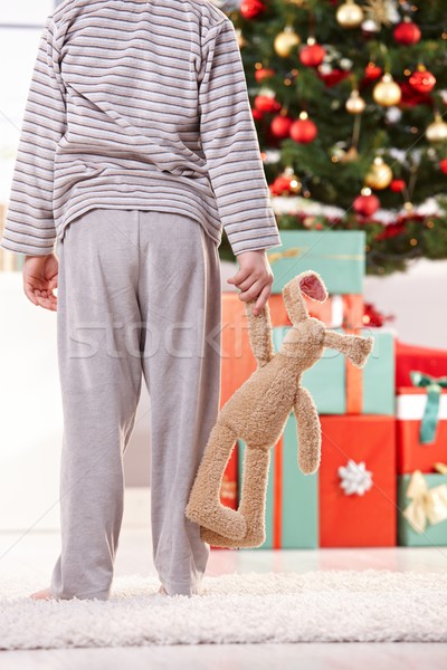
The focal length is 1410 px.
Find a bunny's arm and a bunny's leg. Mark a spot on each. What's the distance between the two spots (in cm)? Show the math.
Bunny's arm: at (307, 431), depth ~ 210.5 cm
Bunny's leg: at (211, 486), depth ~ 206.4 cm
Offset across the image ~ 16.3 cm
Depth offset = 210.5 - 206.4 = 4.1 cm
Total distance = sqrt(offset across the image**2 + depth offset**2) = sqrt(16.3**2 + 4.1**2) = 16.8 cm
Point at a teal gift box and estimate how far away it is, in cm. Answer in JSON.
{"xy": [287, 496], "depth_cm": 282.1}
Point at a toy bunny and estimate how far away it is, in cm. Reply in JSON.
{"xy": [266, 415], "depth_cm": 209.6}
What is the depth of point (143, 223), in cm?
205.3
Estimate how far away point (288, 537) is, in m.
2.814
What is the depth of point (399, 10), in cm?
343.8
